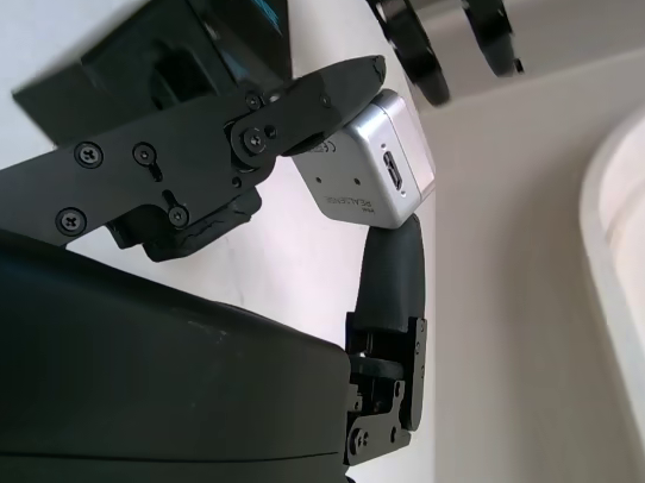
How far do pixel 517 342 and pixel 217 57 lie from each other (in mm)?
662

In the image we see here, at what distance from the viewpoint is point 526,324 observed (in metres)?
0.74

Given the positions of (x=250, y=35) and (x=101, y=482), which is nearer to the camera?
(x=101, y=482)

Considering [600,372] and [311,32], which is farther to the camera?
[600,372]

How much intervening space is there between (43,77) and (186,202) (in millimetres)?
120

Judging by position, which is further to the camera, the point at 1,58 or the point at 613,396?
the point at 613,396

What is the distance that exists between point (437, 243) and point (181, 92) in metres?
0.75

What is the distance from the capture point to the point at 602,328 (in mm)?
668

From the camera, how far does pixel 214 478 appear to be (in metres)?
0.07

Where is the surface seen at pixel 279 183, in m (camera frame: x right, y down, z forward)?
(-0.034, -0.046, 0.368)

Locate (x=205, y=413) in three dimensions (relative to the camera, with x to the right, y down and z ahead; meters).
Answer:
(-0.017, 0.024, 0.066)

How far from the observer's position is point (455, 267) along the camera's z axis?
2.788 ft

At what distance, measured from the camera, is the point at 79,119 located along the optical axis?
171mm

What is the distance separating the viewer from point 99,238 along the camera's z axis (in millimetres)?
200

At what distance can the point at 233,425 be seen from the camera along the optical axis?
0.230 ft

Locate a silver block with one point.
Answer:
(373, 161)

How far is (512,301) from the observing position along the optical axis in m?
0.78

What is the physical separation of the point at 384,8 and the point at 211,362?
12.54 inches
